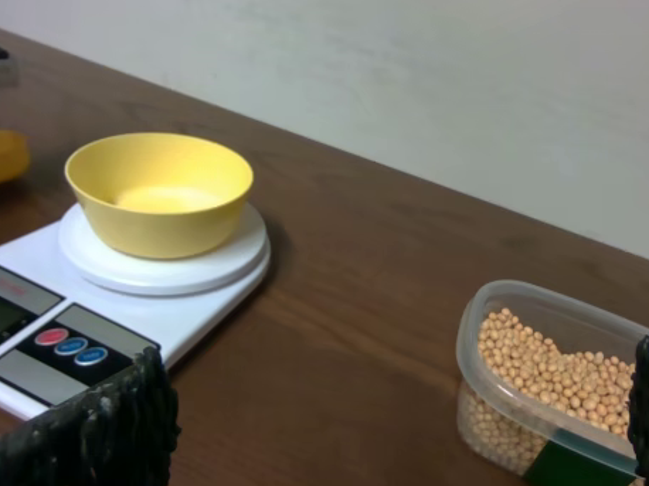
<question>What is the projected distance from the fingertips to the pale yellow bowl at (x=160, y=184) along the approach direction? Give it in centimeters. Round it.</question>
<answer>Roughly 27 cm ahead of the tips.</answer>
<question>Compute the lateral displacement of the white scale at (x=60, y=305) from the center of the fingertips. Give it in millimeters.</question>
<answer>It's 206 mm left.</answer>
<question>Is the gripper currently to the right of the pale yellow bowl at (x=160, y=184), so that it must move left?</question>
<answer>yes</answer>
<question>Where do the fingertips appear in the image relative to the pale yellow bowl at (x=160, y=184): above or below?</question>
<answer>In the image, the fingertips are below the pale yellow bowl at (x=160, y=184).</answer>
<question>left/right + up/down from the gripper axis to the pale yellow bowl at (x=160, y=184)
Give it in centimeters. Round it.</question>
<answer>Shift 18 cm left and 4 cm down.</answer>
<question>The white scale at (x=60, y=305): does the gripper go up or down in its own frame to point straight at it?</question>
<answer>Go down.</answer>
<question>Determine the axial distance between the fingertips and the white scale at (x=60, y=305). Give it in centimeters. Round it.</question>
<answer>Close to 16 cm.</answer>
